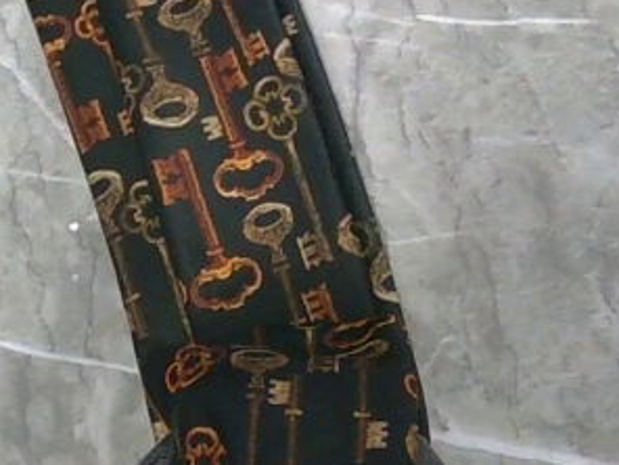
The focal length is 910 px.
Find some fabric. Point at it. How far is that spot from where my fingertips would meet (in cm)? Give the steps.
Where the fingertips would meet: pixel (309, 453), depth ≈ 14.9 cm
Fabric: pixel (241, 231), depth ≈ 16.0 cm
Ahead = object depth - fingertip depth = 16.0 - 14.9 = 1.1 cm
Right of the fingertips ≈ -1.3 cm
Down from the fingertips ≈ -3.8 cm
Distance = √(ahead² + right² + down²) = √(1.1² + (-1.3)² + (-3.8)²) = 4.2 cm
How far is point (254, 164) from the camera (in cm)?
16.3
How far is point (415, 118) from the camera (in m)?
0.165
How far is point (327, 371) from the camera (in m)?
0.144
